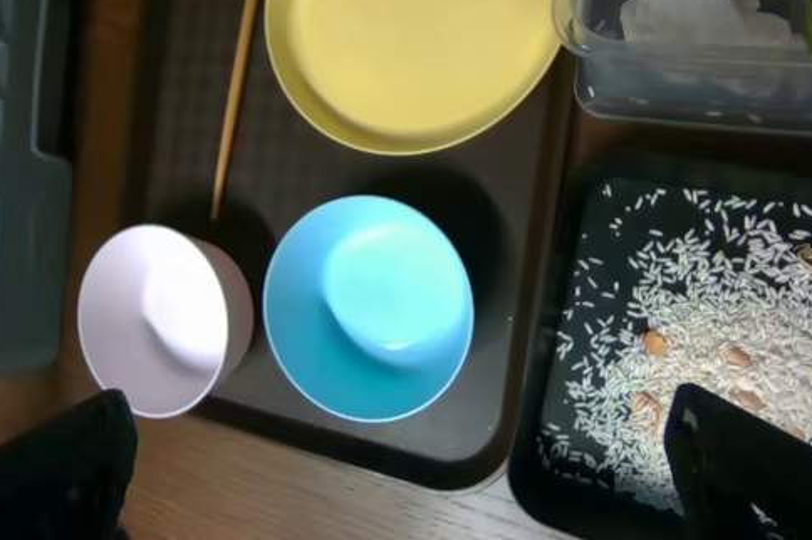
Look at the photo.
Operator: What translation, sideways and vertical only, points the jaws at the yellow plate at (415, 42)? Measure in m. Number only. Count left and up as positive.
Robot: (-0.014, 0.041)
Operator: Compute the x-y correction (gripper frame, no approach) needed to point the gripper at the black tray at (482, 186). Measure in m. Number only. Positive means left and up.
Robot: (-0.051, -0.033)
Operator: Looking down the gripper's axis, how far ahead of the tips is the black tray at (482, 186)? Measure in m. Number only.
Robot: 0.223
